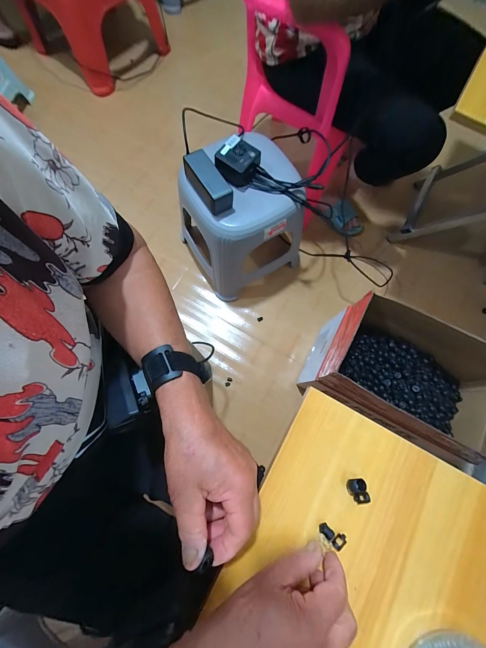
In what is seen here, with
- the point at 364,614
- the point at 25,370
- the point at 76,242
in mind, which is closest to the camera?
the point at 25,370

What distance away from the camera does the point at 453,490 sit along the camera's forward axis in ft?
0.95

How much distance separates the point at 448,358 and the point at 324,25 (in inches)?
28.54

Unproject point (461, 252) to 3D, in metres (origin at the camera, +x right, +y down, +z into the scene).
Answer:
(0.741, -0.243, 0.919)

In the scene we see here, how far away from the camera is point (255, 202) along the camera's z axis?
0.61m

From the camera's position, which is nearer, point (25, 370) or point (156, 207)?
point (25, 370)

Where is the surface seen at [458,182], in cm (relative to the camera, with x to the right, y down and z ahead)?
(74.8, -49.1, 94.1)

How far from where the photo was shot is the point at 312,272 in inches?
34.84

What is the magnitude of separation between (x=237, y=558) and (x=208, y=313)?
2.140 ft

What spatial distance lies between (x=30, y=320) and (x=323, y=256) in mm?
853

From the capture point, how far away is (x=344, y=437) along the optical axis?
301 millimetres

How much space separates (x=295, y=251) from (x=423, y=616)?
0.78 meters

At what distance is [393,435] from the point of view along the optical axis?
0.30 metres

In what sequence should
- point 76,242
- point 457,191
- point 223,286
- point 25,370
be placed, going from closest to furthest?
1. point 25,370
2. point 76,242
3. point 223,286
4. point 457,191

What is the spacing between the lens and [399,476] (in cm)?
29.0

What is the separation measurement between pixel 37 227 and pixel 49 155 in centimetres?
5.3

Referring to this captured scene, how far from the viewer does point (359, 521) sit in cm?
27.9

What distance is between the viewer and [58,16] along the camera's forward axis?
880mm

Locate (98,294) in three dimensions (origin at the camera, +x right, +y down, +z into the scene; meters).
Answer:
(-0.146, -0.030, 0.273)

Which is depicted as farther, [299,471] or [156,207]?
[156,207]

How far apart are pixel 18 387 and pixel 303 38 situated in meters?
0.74

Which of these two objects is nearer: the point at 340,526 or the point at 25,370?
the point at 25,370

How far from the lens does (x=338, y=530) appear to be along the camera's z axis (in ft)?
0.90
